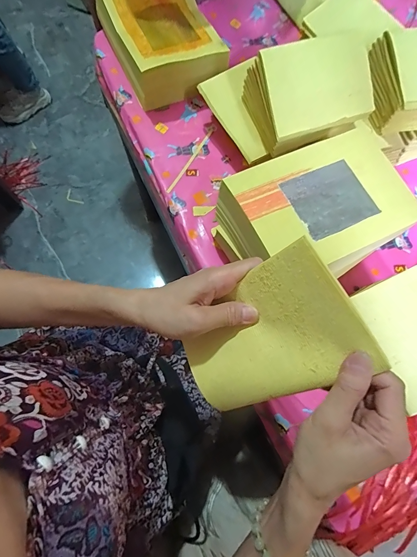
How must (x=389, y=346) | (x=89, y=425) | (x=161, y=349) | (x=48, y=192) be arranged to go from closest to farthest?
1. (x=89, y=425)
2. (x=389, y=346)
3. (x=161, y=349)
4. (x=48, y=192)

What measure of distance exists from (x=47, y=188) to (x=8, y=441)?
4.514 ft

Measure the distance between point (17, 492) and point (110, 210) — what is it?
4.074 feet

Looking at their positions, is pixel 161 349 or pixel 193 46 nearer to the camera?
pixel 193 46

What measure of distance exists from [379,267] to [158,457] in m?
0.46

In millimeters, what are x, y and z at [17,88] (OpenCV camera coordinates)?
(-817, -810, 1327)

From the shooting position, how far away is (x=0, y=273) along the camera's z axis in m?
0.34

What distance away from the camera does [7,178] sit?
131.6 cm

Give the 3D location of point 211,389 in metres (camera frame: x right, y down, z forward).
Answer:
(0.003, 0.107, 0.299)

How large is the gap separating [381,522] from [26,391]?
1.530 ft

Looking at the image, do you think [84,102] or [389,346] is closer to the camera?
[389,346]

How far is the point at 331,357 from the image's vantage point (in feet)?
0.82

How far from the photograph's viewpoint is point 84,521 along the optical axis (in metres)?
0.22

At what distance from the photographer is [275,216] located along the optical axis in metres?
0.39

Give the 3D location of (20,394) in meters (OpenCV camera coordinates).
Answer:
(-0.141, 0.087, 0.232)

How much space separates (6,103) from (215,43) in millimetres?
1310

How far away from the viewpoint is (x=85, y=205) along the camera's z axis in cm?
133.6

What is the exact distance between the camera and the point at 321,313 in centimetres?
24.8

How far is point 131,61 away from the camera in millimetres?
533

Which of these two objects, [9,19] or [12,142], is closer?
[12,142]

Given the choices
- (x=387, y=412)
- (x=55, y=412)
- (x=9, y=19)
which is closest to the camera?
(x=387, y=412)

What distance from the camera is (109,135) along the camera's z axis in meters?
1.43

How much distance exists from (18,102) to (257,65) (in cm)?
136.6
